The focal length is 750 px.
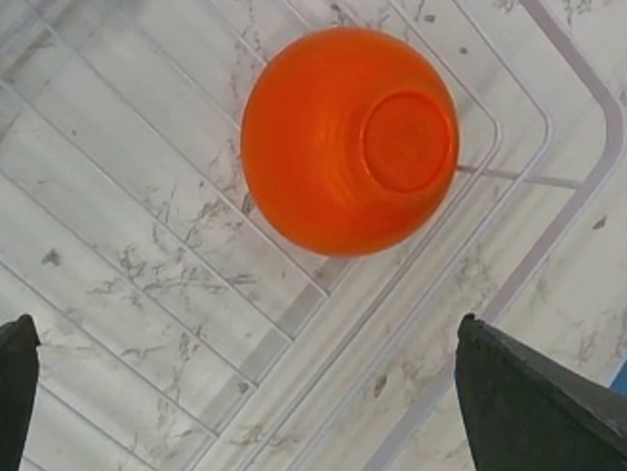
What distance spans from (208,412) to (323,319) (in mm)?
78

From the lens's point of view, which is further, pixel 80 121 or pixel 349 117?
pixel 80 121

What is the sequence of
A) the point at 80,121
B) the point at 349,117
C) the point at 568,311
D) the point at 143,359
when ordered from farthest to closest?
the point at 568,311 → the point at 143,359 → the point at 80,121 → the point at 349,117

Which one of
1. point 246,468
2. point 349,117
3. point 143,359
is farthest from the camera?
point 246,468

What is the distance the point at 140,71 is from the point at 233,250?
0.100m

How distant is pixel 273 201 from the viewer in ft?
1.123

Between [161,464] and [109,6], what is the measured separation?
0.226 m

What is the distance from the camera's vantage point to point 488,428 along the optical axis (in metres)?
0.133

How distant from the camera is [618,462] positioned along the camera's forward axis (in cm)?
8.6

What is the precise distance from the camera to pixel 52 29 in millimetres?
330

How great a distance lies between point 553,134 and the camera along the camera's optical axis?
447 mm

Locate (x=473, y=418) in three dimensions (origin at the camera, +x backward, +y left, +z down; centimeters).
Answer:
(-14.2, -3.0, 3.4)

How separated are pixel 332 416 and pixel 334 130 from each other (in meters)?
0.167

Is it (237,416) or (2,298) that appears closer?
(2,298)

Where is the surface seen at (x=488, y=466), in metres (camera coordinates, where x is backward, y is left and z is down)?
(-0.133, -0.031, 0.041)

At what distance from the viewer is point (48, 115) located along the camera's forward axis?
0.337 metres

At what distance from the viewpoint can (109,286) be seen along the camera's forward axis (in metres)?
0.355

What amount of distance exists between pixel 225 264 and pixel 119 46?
11.8 cm

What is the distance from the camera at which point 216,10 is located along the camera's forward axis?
0.364 metres

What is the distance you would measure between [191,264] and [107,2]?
5.17 inches

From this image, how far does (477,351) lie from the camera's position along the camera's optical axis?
0.140 metres

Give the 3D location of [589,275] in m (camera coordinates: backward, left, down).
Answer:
(-0.473, -0.169, 0.025)

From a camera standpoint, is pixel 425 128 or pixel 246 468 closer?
pixel 425 128
